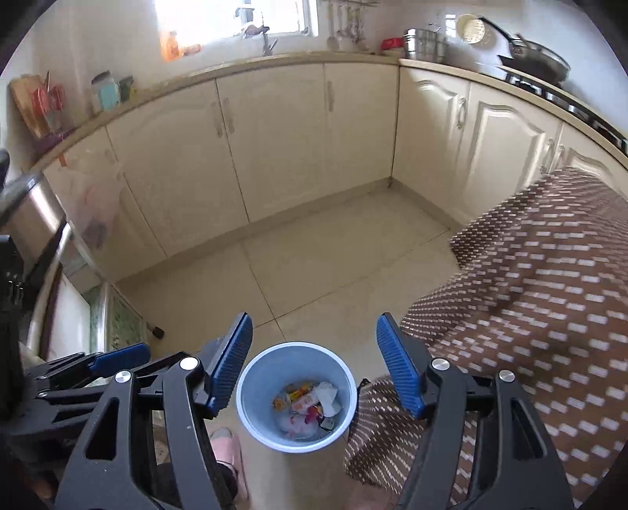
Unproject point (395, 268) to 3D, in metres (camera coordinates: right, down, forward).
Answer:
(0.347, 0.051, 0.966)

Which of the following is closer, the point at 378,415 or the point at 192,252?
the point at 378,415

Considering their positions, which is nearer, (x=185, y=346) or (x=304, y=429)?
(x=304, y=429)

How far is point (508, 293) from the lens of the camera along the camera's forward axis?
0.124 m

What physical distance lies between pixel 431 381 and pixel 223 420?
2.499ft

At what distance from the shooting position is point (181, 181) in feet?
2.648

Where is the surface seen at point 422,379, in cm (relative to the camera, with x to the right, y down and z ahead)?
(3.7, 4.1, 6.7)

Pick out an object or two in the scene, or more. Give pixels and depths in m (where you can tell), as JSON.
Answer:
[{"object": "brown polka-dot cloth", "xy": [529, 298]}, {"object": "crumpled white tissue", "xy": [327, 396], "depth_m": 0.563}, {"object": "light blue trash bin", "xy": [251, 407], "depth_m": 0.461}]

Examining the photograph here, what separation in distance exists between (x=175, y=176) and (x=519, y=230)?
983 mm

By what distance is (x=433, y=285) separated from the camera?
2.921ft

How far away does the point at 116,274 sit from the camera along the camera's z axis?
2.830ft

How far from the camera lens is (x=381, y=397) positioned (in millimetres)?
238

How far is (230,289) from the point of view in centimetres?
93.9

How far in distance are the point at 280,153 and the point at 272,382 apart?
84.7 cm

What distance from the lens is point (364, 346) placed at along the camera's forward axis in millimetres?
747

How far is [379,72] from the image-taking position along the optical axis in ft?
2.828

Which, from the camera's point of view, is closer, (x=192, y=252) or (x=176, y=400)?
(x=176, y=400)

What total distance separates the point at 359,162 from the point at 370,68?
500 mm
